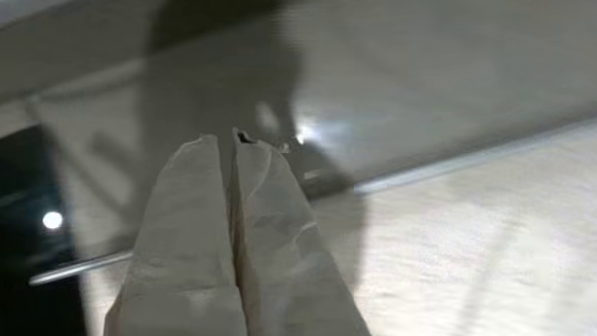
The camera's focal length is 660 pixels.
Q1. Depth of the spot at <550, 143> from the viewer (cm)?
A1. 37.2

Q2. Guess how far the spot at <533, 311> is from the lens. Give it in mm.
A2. 352

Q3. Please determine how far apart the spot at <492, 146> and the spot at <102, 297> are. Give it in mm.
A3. 227

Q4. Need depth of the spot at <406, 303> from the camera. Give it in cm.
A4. 35.8

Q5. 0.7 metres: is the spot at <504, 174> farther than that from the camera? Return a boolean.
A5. False

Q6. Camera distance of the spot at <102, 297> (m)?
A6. 0.367

